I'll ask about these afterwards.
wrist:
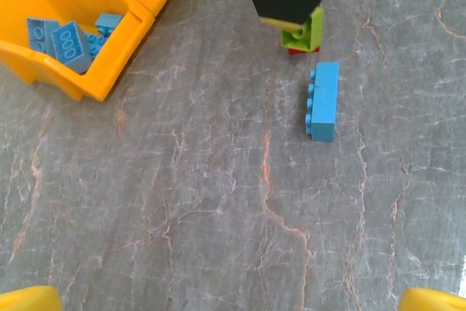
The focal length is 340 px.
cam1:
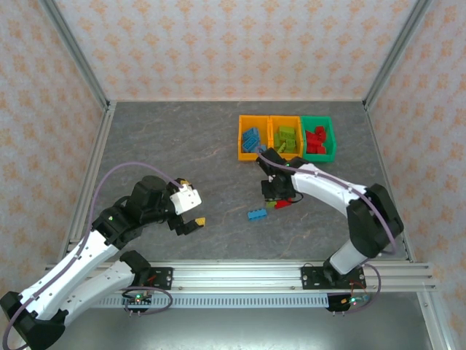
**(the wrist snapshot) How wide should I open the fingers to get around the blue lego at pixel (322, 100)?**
roughly 0.026 m

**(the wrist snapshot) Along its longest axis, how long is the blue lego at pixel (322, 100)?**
roughly 0.070 m

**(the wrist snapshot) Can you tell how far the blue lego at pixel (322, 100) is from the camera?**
roughly 0.289 m

